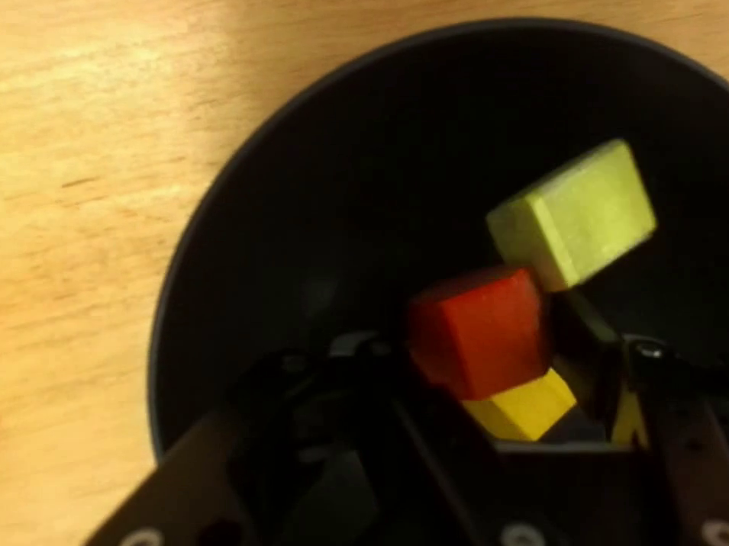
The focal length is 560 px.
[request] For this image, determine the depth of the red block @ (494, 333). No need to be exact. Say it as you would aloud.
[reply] six inches
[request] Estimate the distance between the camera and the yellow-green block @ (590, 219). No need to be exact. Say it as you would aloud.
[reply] six inches
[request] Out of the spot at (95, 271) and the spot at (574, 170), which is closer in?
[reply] the spot at (574, 170)
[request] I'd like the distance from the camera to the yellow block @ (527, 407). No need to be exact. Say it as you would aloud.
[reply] seven inches
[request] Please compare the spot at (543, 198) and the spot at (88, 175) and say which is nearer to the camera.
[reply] the spot at (543, 198)
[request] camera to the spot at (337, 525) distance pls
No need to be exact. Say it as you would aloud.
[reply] seven inches
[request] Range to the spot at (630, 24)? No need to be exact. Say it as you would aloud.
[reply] seven inches
